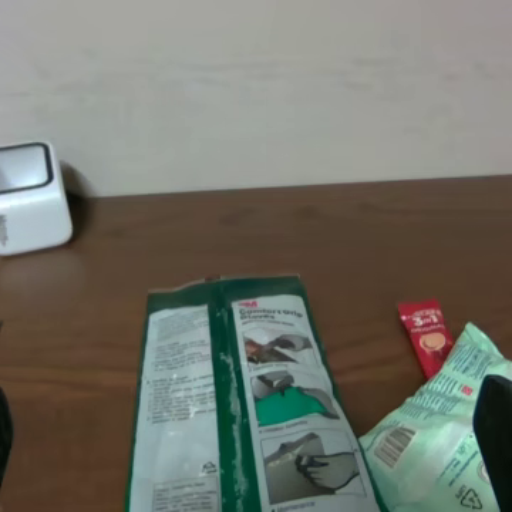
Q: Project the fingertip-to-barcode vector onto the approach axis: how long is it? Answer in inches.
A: 4.8 inches
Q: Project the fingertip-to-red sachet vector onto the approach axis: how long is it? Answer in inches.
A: 9.4 inches
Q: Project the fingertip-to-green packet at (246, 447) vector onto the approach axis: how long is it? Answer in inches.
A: 4.6 inches
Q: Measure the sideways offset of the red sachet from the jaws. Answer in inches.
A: Right: 5.7 inches
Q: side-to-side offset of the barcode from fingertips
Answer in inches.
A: Right: 3.6 inches
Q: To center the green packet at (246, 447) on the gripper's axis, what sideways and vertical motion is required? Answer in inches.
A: Right: 0.2 inches and down: 5.3 inches
